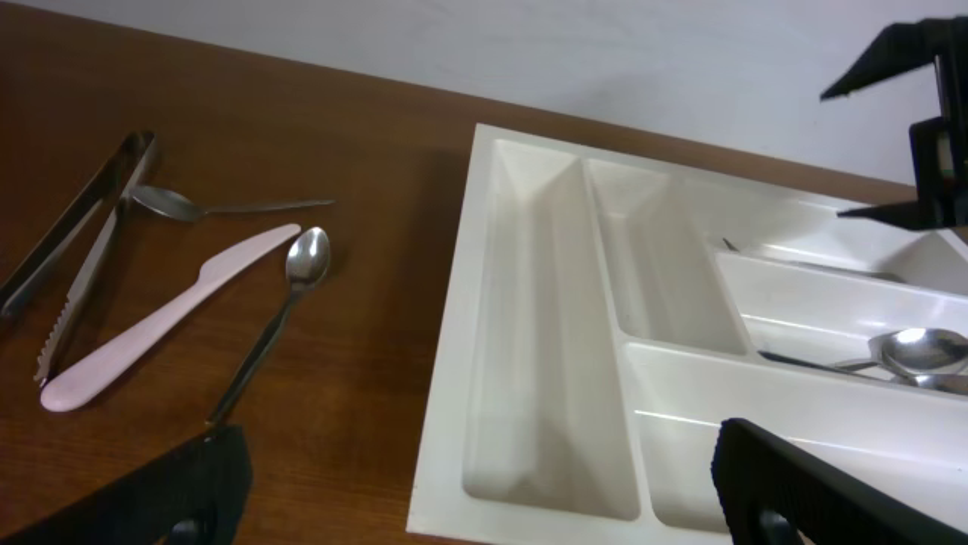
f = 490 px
Input: Should a hand pushing the thin metal handle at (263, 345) toward the gripper rest on its right side, camera's view?
a. no b. yes
Output: a
Input: To hide the thin metal handle, which half of the photo should you cover, the left or right?
a. left b. right
Output: a
